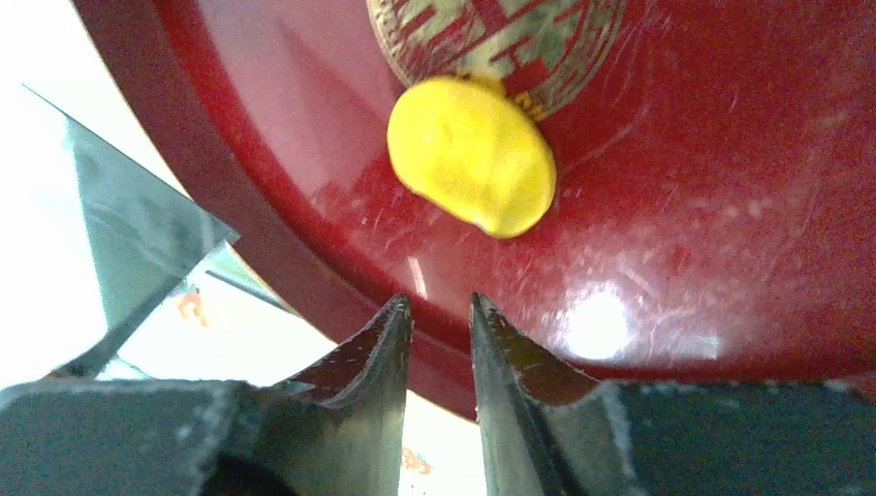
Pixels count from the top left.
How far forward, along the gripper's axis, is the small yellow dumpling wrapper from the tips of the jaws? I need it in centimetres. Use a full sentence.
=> In the pointing direction, the distance still to close between the jaws and the small yellow dumpling wrapper is 2.1 cm.
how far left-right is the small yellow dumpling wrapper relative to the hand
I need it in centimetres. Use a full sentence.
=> I need to move sideways to line up with the small yellow dumpling wrapper, and the move is 0.8 cm right.
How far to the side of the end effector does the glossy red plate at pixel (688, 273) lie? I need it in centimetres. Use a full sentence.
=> Seen from the wrist camera, the glossy red plate is offset from the fingertips by 7.1 cm right.
